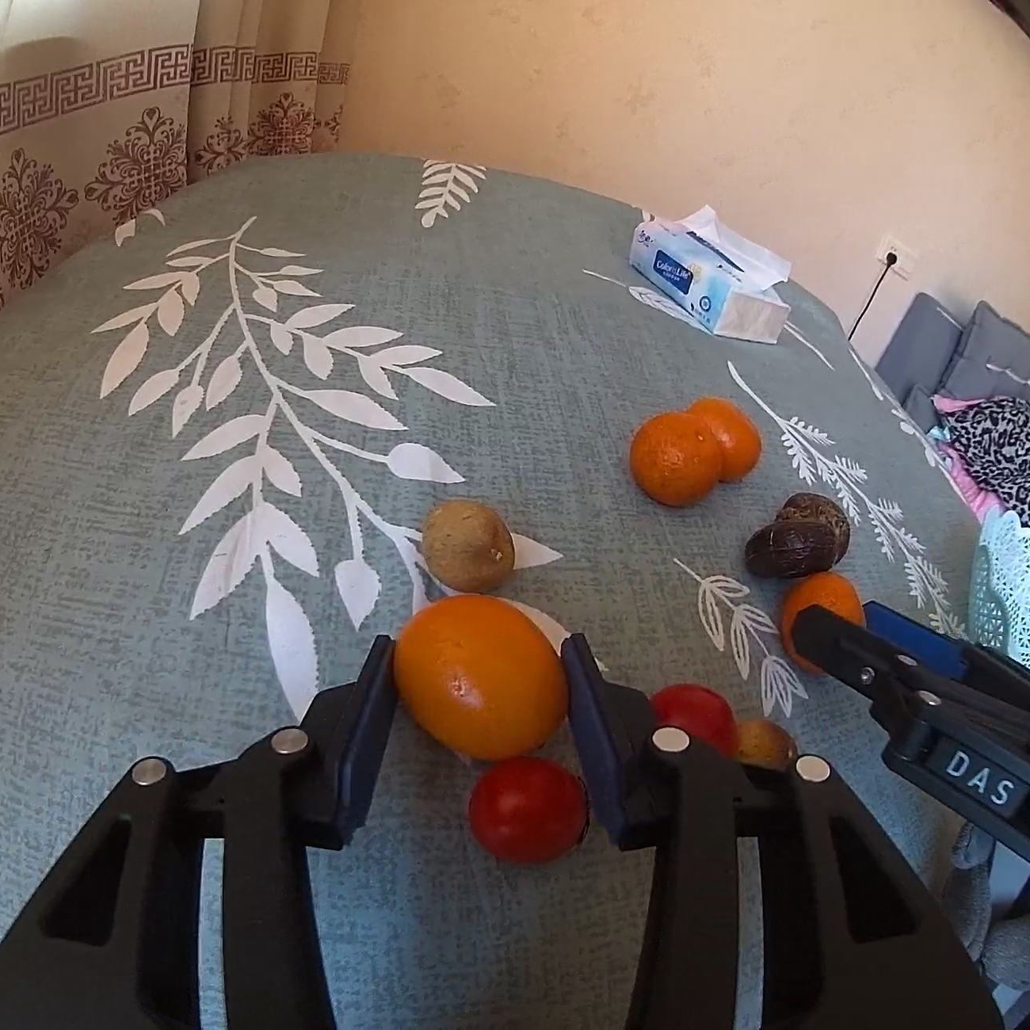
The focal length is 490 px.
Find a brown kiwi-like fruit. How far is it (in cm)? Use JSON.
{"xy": [469, 552], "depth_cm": 13.6}
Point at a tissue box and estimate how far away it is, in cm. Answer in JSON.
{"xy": [684, 266], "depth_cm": 32.1}
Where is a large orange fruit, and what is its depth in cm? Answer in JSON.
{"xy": [478, 673], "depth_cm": 10.2}
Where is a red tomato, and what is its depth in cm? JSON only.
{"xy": [526, 810], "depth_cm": 9.2}
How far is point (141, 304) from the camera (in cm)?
19.8
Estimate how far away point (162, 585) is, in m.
0.12
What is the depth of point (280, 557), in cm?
14.2
